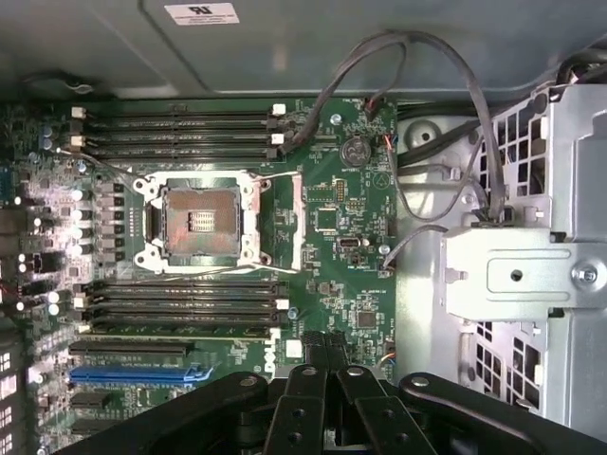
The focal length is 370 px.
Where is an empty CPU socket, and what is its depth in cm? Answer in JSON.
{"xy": [200, 223], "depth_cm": 27.7}
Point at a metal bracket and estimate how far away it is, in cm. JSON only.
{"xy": [522, 275], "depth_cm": 19.2}
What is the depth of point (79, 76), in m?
0.244
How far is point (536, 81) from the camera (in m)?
0.248
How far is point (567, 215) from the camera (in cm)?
19.4
